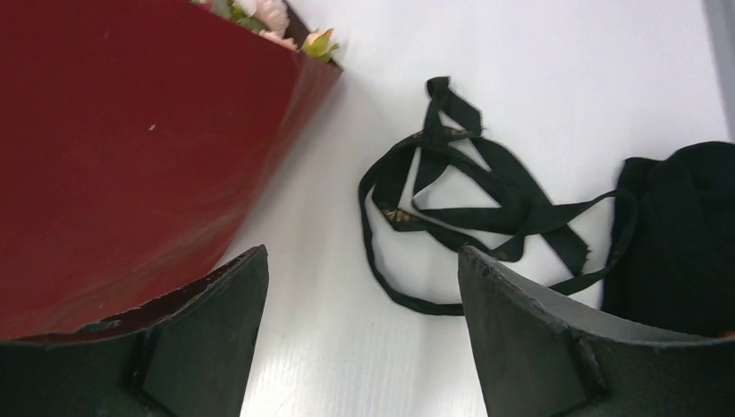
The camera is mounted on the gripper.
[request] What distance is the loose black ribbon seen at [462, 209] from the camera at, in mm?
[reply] 313
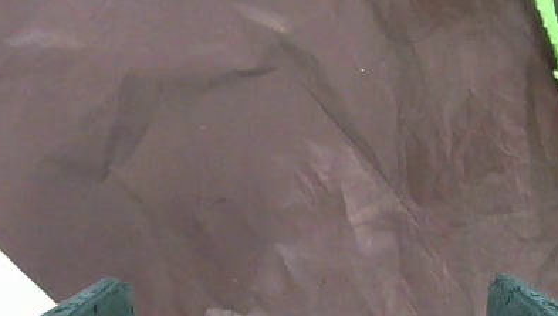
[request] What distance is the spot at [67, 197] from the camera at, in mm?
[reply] 220
